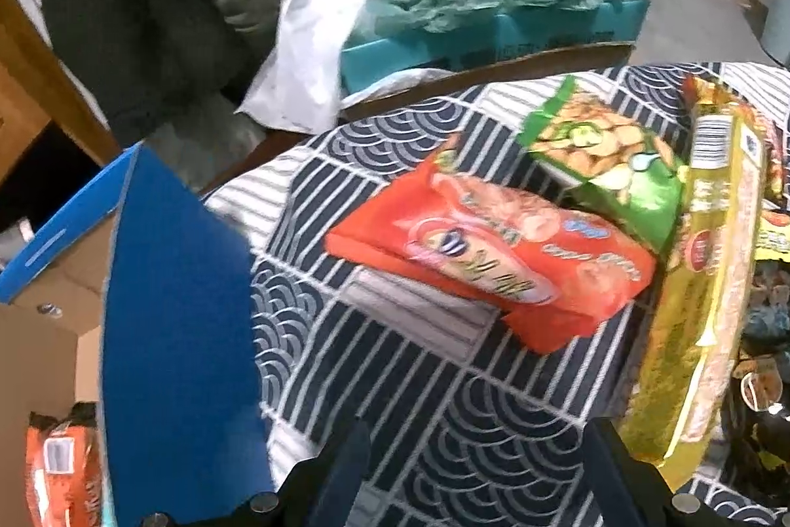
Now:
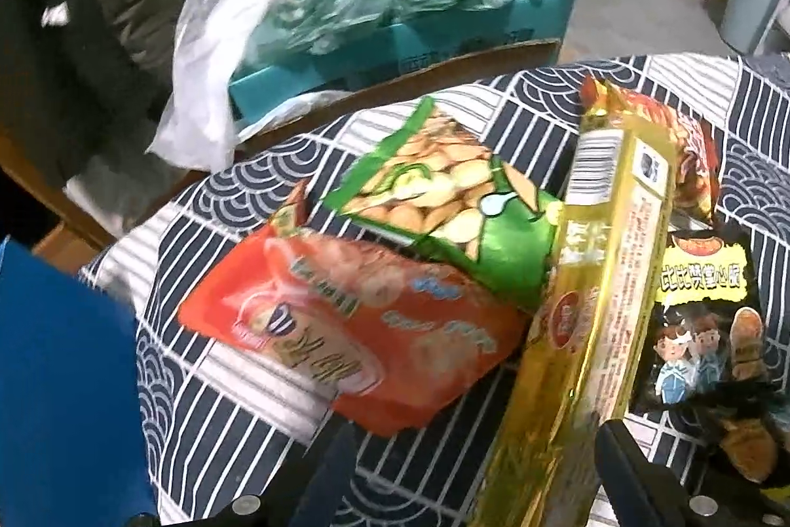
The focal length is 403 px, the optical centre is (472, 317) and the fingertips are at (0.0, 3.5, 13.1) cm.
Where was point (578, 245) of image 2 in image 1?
[706, 197]
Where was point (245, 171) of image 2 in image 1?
[385, 122]
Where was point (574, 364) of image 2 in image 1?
[713, 281]
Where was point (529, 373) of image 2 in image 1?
[674, 292]
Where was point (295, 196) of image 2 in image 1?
[452, 144]
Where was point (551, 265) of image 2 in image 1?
[684, 212]
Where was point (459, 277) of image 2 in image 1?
[603, 222]
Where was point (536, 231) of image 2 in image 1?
[672, 186]
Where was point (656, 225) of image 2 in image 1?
[756, 188]
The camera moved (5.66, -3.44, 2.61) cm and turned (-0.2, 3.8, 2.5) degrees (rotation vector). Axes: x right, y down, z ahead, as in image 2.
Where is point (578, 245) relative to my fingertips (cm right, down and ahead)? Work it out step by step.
Same point in image 1: (706, 197)
Lens distortion: too large to triangulate
Depth: about 13.5 cm
Right of the camera: about 3.7 cm
Down from the camera: about -2.5 cm
Offset = (right, down, depth) - fingertips = (3.7, -2.5, 13.5) - (0.0, 3.5, 13.1) = (3.7, -6.0, 0.4) cm
Would the fingertips close on that exact spot? no
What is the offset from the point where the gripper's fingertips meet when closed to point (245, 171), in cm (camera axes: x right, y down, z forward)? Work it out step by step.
Same point in image 1: (385, 122)
Lens distortion: too large to triangulate
Depth: about 19.6 cm
Right of the camera: about -13.2 cm
Down from the camera: about -8.5 cm
Offset = (right, down, depth) - fingertips = (-13.2, -8.5, 19.6) - (0.0, 3.5, 13.1) = (-13.2, -12.0, 6.5) cm
Would the fingertips close on that exact spot? no
